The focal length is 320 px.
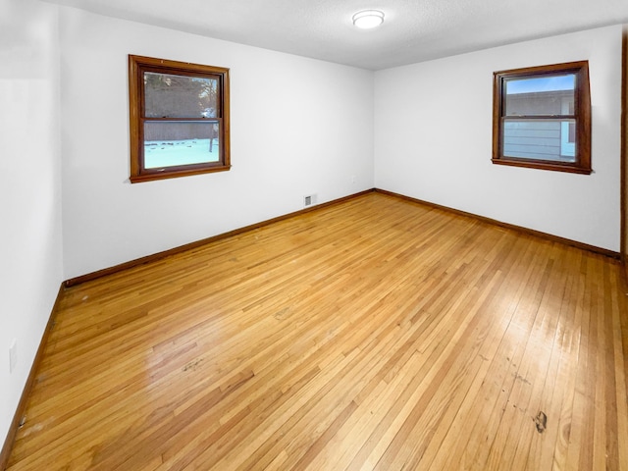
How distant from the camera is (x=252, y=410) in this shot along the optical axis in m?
1.64

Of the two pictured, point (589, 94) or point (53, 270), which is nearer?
point (53, 270)

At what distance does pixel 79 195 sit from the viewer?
297cm

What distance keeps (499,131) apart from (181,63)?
424cm

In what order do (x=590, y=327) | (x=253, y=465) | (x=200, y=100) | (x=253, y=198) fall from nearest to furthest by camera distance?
(x=253, y=465)
(x=590, y=327)
(x=200, y=100)
(x=253, y=198)

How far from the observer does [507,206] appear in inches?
180

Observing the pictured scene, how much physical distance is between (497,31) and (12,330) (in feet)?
16.4

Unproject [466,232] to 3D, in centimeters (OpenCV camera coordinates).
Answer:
(212, -5, 444)

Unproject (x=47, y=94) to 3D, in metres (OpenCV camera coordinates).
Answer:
(-2.02, -1.07, 2.43)

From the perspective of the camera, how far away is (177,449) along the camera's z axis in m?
1.44

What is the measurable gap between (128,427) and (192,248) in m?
2.53

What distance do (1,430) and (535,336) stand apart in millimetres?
2995

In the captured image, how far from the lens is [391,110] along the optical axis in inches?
238

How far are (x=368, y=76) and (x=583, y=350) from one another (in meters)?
5.53

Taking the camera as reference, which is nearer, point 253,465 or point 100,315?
point 253,465

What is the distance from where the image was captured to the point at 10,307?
1.56m

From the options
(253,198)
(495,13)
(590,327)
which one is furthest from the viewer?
(253,198)

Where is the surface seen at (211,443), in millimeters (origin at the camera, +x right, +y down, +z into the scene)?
(-470, 952, 1469)

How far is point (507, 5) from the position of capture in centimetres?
288

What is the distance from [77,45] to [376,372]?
3.59m

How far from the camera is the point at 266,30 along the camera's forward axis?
3.51 m

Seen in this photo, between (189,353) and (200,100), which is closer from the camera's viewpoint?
(189,353)

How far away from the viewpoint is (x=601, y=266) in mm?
3361
